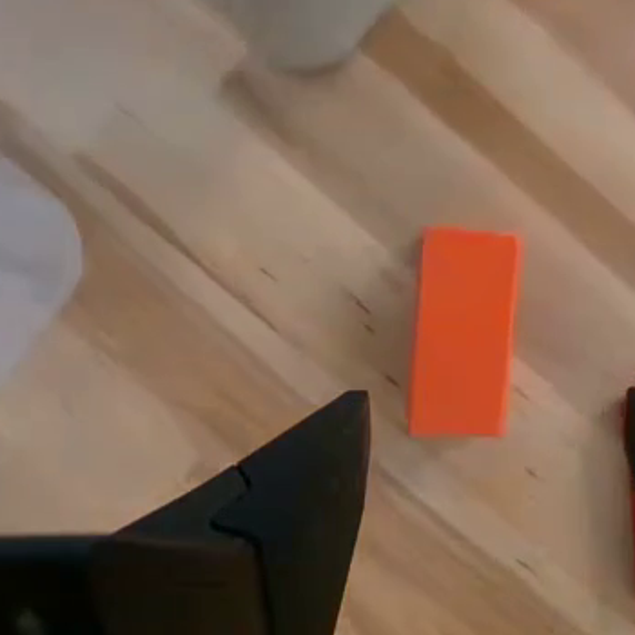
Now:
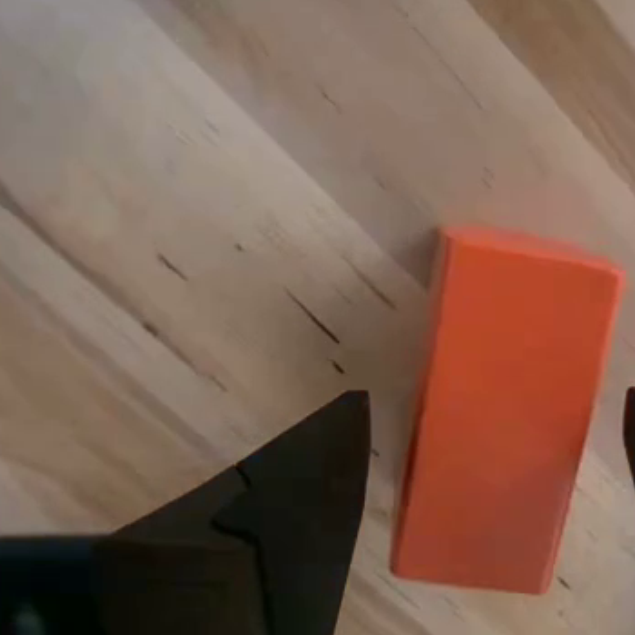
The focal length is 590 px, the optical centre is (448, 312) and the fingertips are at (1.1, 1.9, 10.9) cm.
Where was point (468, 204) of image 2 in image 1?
[438, 219]
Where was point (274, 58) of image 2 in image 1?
[325, 151]
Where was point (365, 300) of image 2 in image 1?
[383, 284]
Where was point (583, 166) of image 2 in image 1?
[505, 191]
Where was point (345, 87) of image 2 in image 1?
[365, 162]
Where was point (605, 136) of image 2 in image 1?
[516, 174]
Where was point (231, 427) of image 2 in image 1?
[309, 377]
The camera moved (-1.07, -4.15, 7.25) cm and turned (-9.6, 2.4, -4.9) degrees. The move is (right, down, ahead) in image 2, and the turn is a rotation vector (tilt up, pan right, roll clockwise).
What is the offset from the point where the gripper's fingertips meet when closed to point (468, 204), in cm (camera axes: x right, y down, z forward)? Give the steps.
In image 1: (438, 219)
Lens distortion: small
Without the rotation = (438, 219) rotated by (9.6, -2.4, 4.9) degrees = (425, 112)
Disparity in y = 112 - 204 = -92 px
Pixels from centre = 112 - 312 = -200 px
Depth = (focal length × move down - pixels from centre × move ahead) / disparity = (590 × (-4.15) - (-200) × 7.25) / (-92) = (-2448.5 - (-1450)) / (-92) = -998.5 / (-92) = 10.9 cm
Right of the camera = (x - centre x) × depth / focal length = (468 - 448) × 10.9 / 590 = 0.4 cm
Down from the camera = (y - centre y) × depth / focal length = (204 - 312) × 10.9 / 590 = -2.0 cm
Offset = (right, down, depth) - fingertips = (0.4, -2.0, 10.9) - (1.1, 1.9, 10.9) = (-0.7, -3.9, 0.0) cm
Between the fingers? no
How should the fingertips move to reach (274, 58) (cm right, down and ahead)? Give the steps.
In image 1: (325, 151)
Lens distortion: small
Without the rotation = (325, 151) rotated by (9.6, -2.4, 4.9) degrees = (310, 24)
Disparity in x = 310 - 274 = 36 px
Pixels from centre = 310 - 448 = -138 px
Depth = (focal length × move right - pixels from centre × move ahead) / disparity = (590 × (-1.07) - (-138) × 7.25) / 36 = (-631.3 - (-1000.5)) / 36 = 369.2 / 36 = 10.3 cm
Right of the camera = (x - centre x) × depth / focal length = (274 - 448) × 10.3 / 590 = -3.0 cm
Down from the camera = (y - centre y) × depth / focal length = (58 - 312) × 10.3 / 590 = -4.4 cm
Offset = (right, down, depth) - fingertips = (-3.0, -4.4, 10.3) - (1.1, 1.9, 10.9) = (-4.1, -6.3, -0.6) cm
Between the fingers? no
